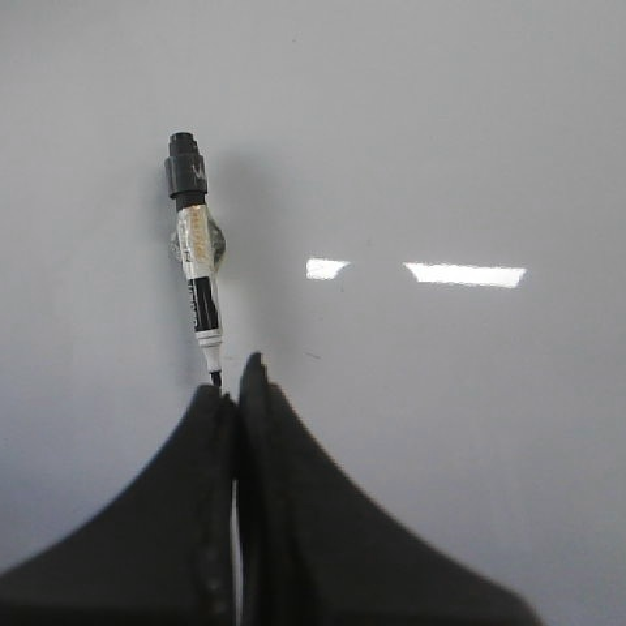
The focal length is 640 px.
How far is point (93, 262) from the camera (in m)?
0.366
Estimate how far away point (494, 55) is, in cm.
36.7
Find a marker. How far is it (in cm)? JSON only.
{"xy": [185, 163], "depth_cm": 33.9}
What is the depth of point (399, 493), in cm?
35.3
